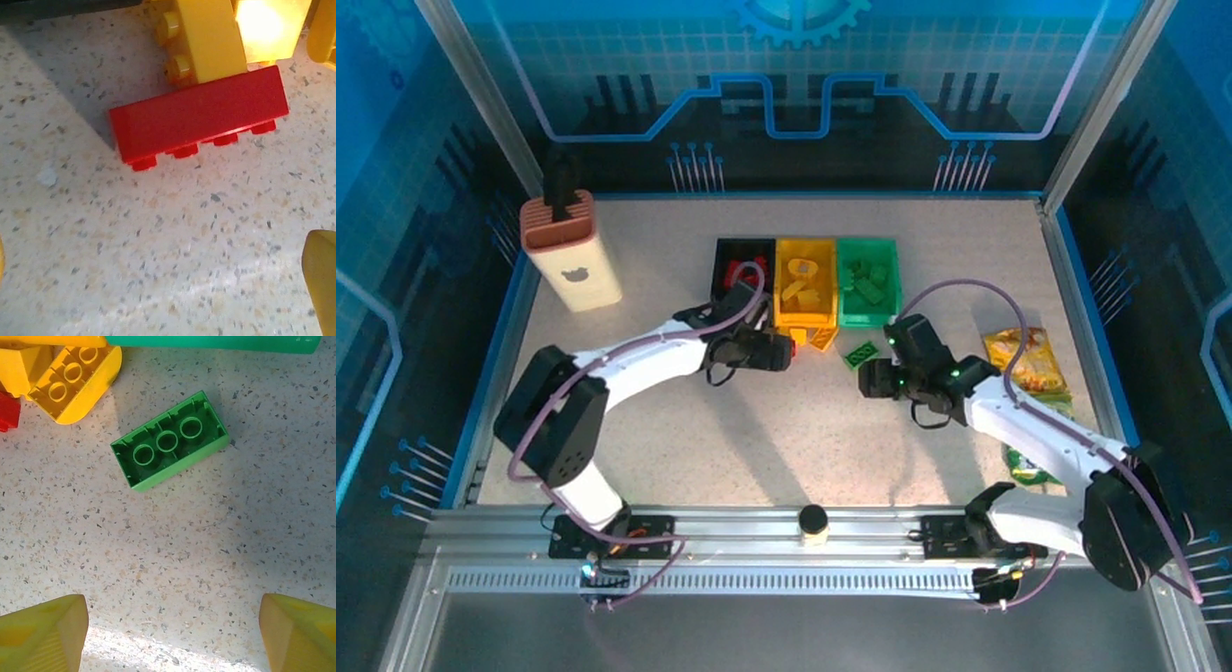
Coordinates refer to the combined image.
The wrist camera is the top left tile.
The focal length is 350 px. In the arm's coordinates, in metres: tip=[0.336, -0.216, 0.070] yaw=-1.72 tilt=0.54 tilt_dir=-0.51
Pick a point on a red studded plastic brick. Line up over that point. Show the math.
Red studded plastic brick: pixel (198, 119)
Spot straight below the gripper: (124, 205)
Gap right in the image: about 0.021 m
Gap up in the image: about 0.036 m
Image right, in the arm's axes = (cos(yaw), sin(yaw)) = (cos(-1.72), sin(-1.72)) = (-0.149, -0.989)
Image up, in the arm's axes = (-sin(yaw), cos(yaw)) = (0.989, -0.149)
Move = gap right * image right + gap up * image up = 0.021 * (-0.149, -0.989) + 0.036 * (0.989, -0.149) = (0.032, -0.026) m
Goal = tip + move = (0.336, -0.216) + (0.032, -0.026) = (0.368, -0.242) m
Length of the move = sqrt(0.032^2 + (-0.026)^2) = 0.041 m
Lined up before moving (within 0.02 m)? 0.041 >= 0.02, so no
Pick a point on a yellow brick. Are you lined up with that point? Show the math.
Yellow brick: pixel (205, 35)
Spot straight below the gripper: (124, 205)
Gap right in the image: about 0.024 m
Gap up in the image: about 0.065 m
Image right, in the arm's axes = (cos(yaw), sin(yaw)) = (cos(-1.72), sin(-1.72)) = (-0.149, -0.989)
Image up, in the arm's axes = (-sin(yaw), cos(yaw)) = (0.989, -0.149)
Move = gap right * image right + gap up * image up = 0.024 * (-0.149, -0.989) + 0.065 * (0.989, -0.149) = (0.061, -0.033) m
Goal = tip + move = (0.336, -0.216) + (0.061, -0.033) = (0.397, -0.249) m
Length of the move = sqrt(0.061^2 + (-0.033)^2) = 0.069 m
Lined up (within 0.02 m)? 0.069 >= 0.02, so no
